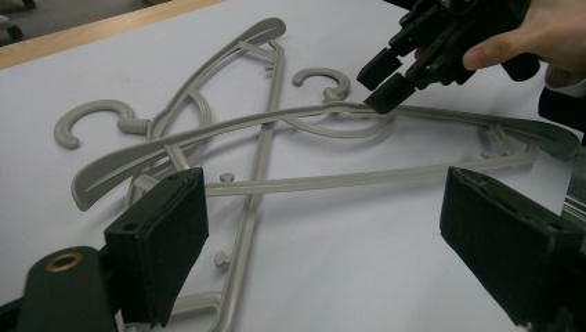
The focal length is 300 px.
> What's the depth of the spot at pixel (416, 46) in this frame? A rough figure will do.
From the viewpoint of this photo, the spot at pixel (416, 46) is 0.28 m away.
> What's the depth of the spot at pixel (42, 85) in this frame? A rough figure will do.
From the viewpoint of this photo, the spot at pixel (42, 85) is 0.30 m away.
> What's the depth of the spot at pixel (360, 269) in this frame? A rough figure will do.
From the viewpoint of this photo, the spot at pixel (360, 269) is 0.20 m away.
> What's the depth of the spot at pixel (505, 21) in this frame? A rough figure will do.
From the viewpoint of this photo, the spot at pixel (505, 21) is 0.21 m away.
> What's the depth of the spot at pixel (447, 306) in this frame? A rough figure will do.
From the viewpoint of this photo, the spot at pixel (447, 306) is 0.19 m away.
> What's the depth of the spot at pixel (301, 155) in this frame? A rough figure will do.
From the viewpoint of this photo, the spot at pixel (301, 155) is 0.27 m away.
